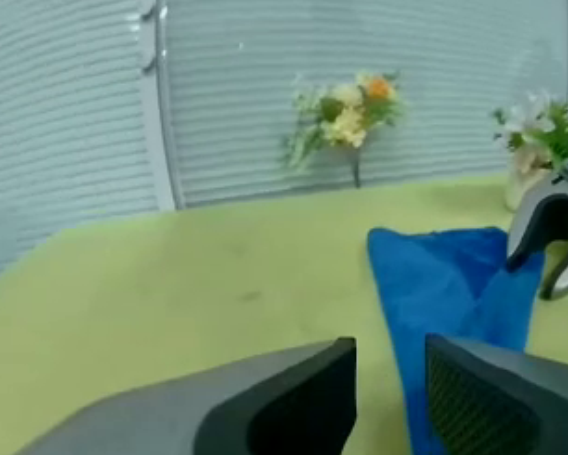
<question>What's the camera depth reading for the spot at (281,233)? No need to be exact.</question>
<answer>approx. 0.39 m</answer>
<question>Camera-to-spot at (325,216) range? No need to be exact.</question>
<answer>approx. 0.43 m</answer>
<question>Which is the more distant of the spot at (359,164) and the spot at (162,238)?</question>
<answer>the spot at (359,164)</answer>
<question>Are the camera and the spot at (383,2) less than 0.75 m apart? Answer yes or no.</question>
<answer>yes</answer>
